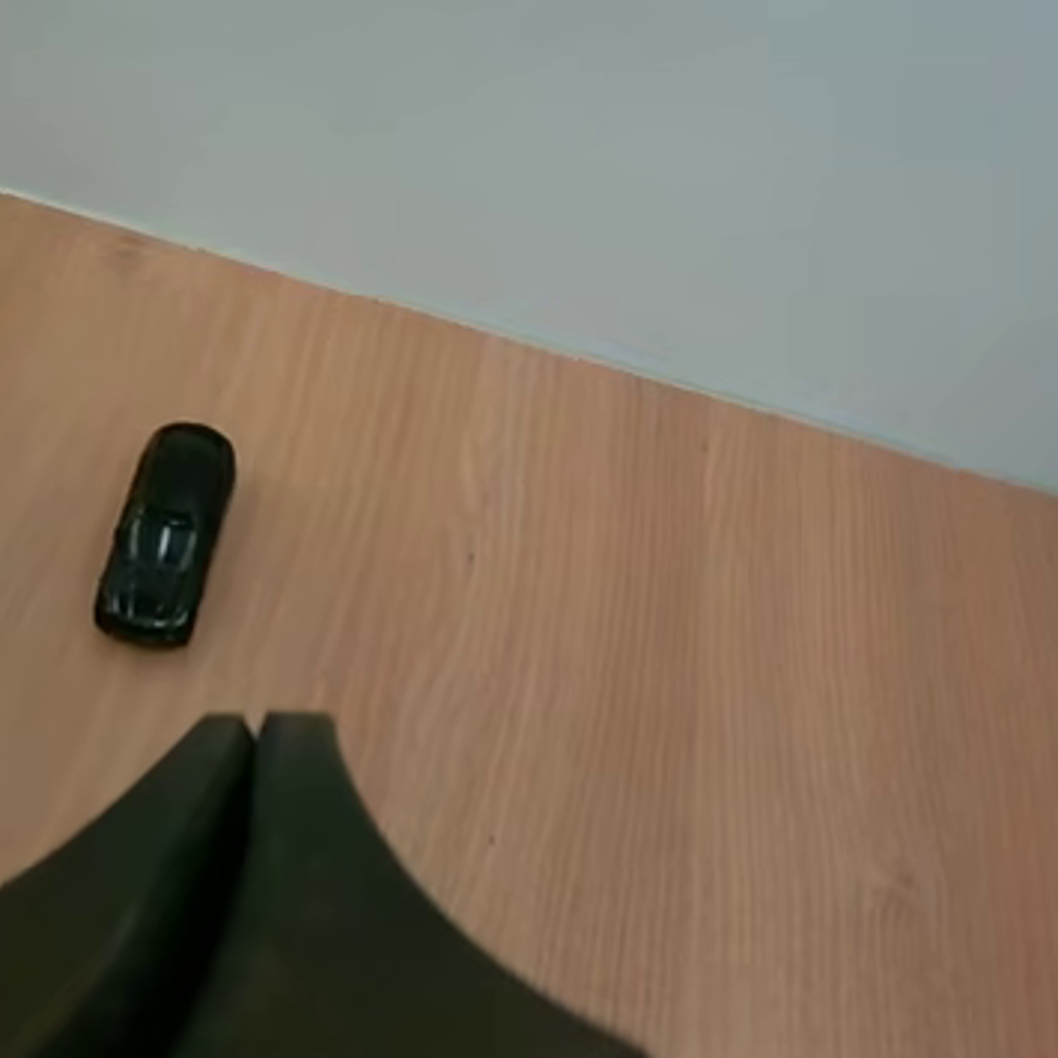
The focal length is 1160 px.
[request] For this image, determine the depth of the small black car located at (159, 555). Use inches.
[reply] 12.3 in.
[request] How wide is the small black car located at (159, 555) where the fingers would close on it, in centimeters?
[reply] 2.6 cm.
